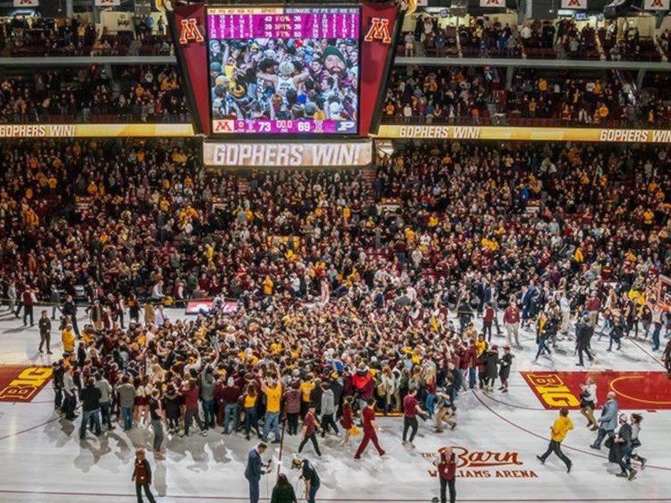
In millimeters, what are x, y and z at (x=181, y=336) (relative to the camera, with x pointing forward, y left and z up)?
(20541, 3866, -2139)

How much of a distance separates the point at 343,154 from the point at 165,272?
11.0m

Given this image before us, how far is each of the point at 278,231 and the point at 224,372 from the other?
44.0 feet

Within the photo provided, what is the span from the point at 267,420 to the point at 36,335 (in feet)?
35.7

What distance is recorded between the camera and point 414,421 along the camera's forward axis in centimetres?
1768

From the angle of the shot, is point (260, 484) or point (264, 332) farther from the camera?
point (264, 332)

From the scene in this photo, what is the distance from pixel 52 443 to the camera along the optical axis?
1775 centimetres

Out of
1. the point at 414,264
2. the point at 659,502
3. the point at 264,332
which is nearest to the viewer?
the point at 659,502

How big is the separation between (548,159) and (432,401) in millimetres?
20405

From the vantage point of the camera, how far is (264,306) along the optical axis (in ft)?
80.0

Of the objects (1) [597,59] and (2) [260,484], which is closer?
(2) [260,484]

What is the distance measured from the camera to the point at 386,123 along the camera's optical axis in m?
35.2

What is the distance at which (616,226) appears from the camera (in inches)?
1296

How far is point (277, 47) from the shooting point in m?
19.1

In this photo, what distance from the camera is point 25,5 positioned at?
30.8 metres

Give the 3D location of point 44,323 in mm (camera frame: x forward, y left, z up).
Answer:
(22585, 8064, -1995)

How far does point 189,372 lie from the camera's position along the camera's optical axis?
18055 mm

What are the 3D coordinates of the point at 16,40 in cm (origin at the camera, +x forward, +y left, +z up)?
(3649, 1426, 943)

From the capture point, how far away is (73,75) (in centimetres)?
4013

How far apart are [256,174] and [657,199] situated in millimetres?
16568

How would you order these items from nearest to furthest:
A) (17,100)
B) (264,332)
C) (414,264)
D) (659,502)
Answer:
(659,502) → (264,332) → (414,264) → (17,100)

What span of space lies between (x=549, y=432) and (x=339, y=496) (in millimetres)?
5924

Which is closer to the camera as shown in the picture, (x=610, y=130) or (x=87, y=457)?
(x=87, y=457)
